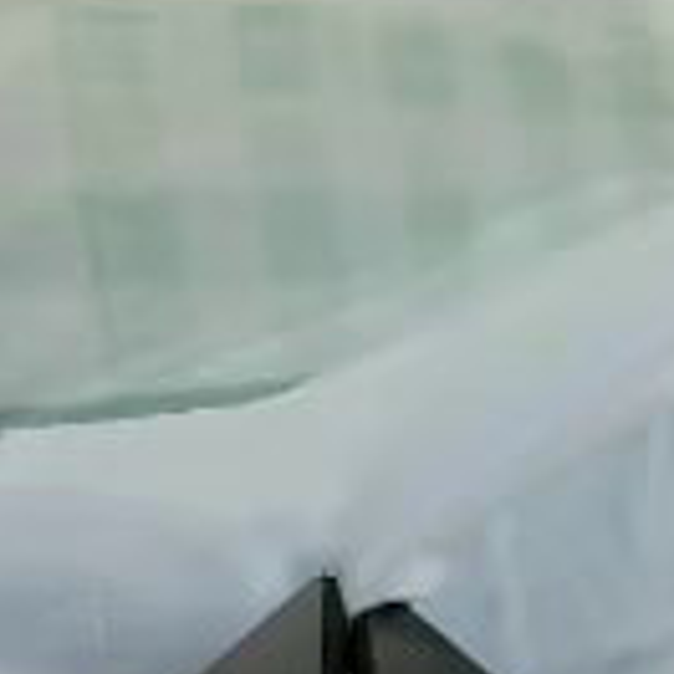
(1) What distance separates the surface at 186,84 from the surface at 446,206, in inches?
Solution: 5.3 inches.
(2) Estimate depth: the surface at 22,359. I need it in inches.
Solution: 17.1 inches.
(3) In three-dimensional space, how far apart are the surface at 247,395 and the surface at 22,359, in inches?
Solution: 3.6 inches.
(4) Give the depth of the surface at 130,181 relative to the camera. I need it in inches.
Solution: 18.7 inches.
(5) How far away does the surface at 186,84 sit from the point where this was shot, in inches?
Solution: 19.6 inches.
